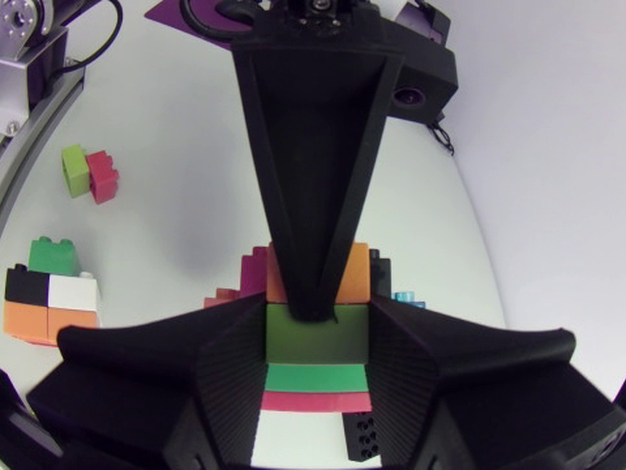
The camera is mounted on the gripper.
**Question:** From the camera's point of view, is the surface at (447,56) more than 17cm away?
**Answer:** No

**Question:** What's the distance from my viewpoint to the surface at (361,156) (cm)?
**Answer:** 8.1

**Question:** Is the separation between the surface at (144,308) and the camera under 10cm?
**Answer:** No

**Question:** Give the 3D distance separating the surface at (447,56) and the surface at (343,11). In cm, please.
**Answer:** 8.2

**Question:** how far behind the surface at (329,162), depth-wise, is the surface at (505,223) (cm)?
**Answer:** 57.9

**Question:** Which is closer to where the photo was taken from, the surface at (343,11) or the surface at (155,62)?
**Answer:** surface at (343,11)

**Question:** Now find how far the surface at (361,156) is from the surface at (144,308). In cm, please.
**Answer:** 20.7

